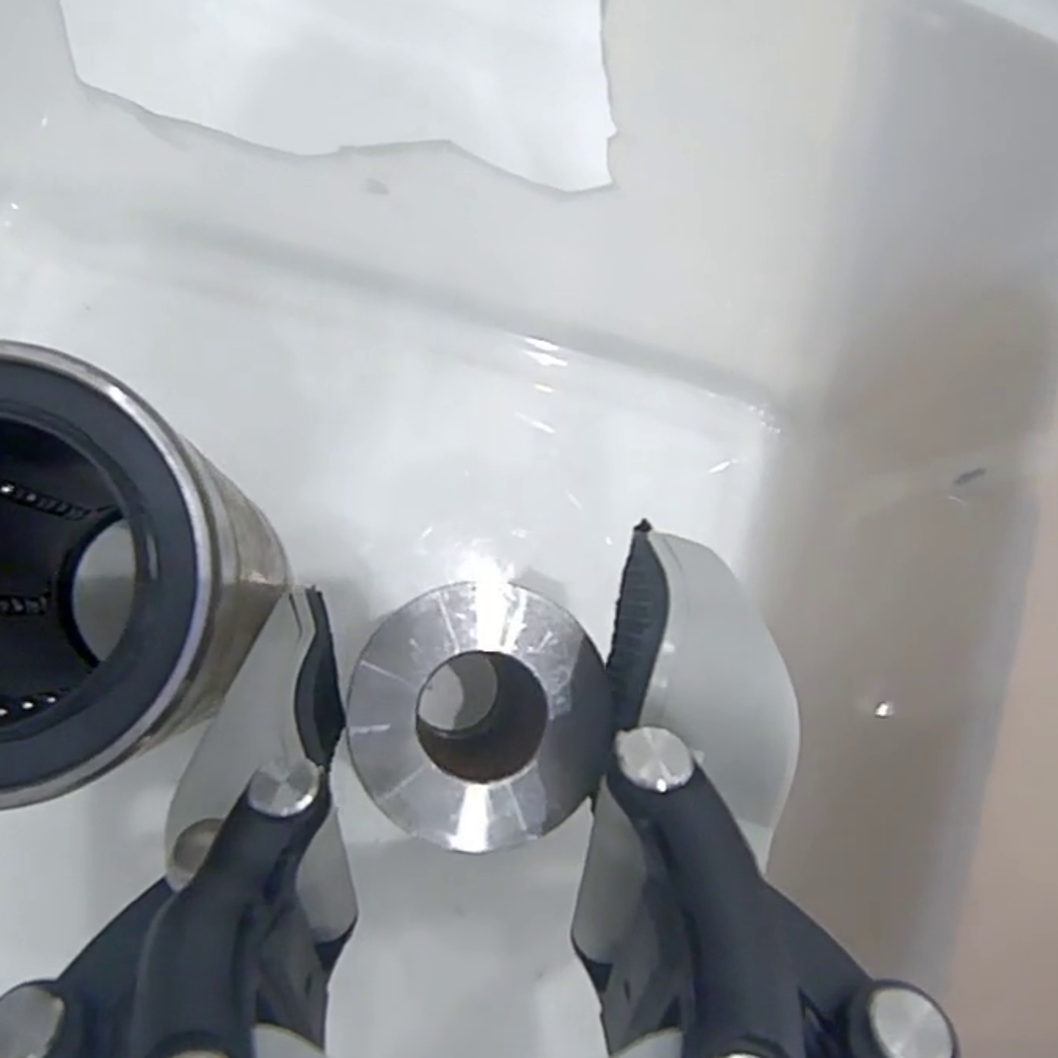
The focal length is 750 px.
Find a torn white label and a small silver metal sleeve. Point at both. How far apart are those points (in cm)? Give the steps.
Torn white label: pixel (341, 2), depth: about 8.9 cm
Small silver metal sleeve: pixel (477, 740), depth: about 10.9 cm
Offset across the image: about 9.5 cm
Depth offset = 10.9 - 8.9 = 2.0 cm
Total distance = sqrt(offset across the image^2 + depth offset^2) = sqrt(9.5^2 + 2.0^2) = 9.7 cm
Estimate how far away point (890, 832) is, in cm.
11.2
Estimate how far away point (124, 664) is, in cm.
8.5
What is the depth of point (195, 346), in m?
0.152
